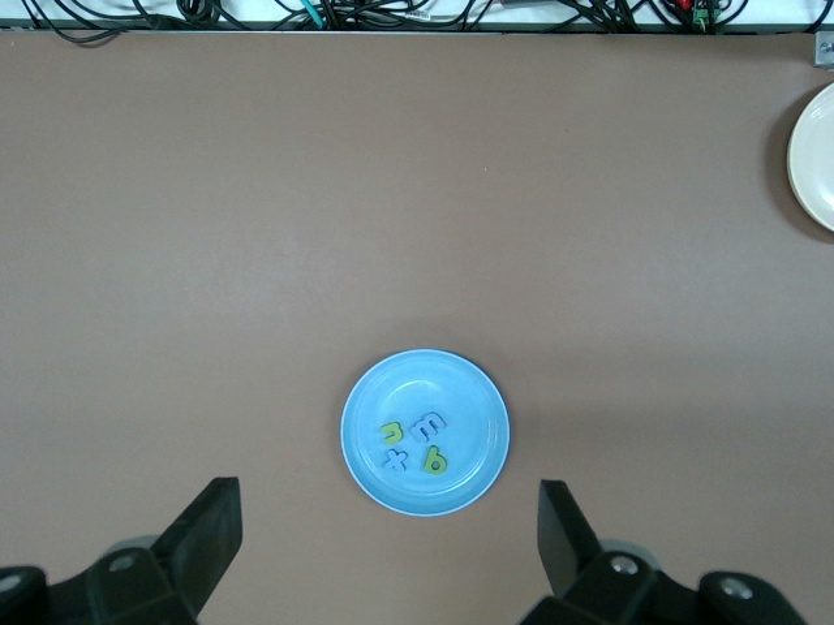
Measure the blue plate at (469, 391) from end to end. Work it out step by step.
True size ~ 20.1 cm
Edge pixels: (340, 432), (510, 432)
Apparent size = 510 - 340 = 170 px
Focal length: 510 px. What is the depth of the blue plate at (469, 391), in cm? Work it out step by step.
Depth = focal length * true size / apparent size = 510 * 20.1 / 170 = 60.3 cm
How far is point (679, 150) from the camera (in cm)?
62.0
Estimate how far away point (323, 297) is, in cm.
62.3
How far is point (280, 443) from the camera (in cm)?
62.4
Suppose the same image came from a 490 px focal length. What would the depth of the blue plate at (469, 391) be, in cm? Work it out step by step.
Depth = focal length * true size / apparent size = 490 * 20.1 / 170 = 57.9 cm
